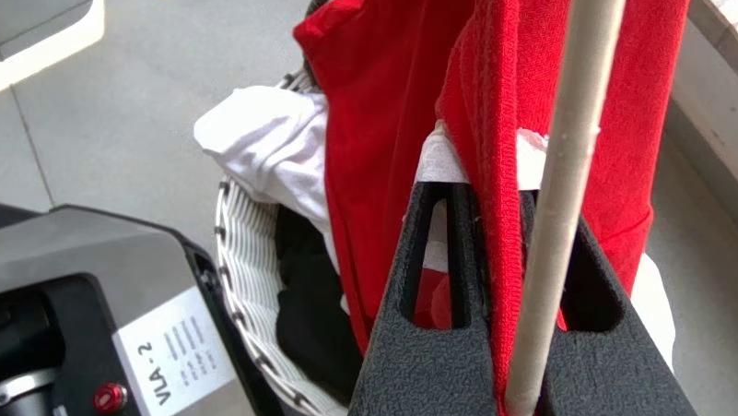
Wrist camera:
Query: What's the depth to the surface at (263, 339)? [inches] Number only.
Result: 19.4
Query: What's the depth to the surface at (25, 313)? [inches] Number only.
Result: 26.4
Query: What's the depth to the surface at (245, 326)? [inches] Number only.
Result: 19.3
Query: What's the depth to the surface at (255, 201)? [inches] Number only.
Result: 22.3
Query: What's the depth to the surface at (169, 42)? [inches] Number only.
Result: 39.5
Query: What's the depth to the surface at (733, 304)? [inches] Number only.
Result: 28.9
